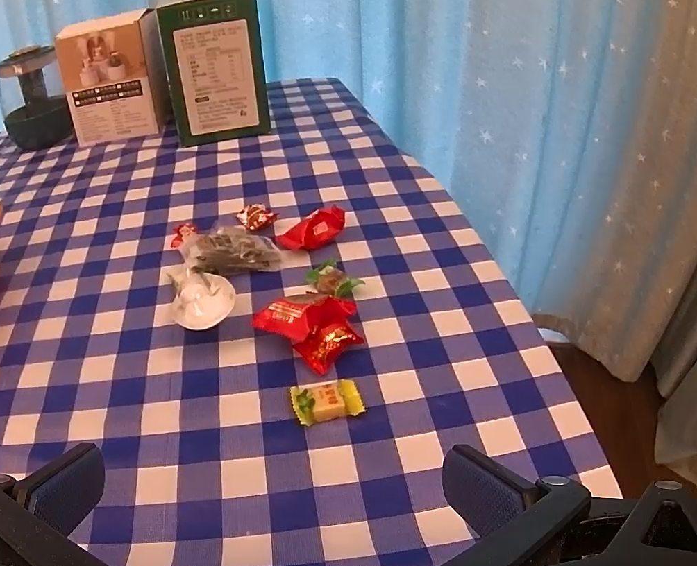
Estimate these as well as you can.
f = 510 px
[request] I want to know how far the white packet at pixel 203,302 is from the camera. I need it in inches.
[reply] 15.2in
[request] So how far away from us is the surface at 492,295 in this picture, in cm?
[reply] 43.6cm
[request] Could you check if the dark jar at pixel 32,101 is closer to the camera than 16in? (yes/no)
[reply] no
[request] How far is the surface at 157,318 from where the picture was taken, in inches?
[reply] 16.3in
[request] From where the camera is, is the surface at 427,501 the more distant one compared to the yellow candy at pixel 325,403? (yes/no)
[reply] no
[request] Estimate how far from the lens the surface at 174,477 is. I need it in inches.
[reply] 11.7in
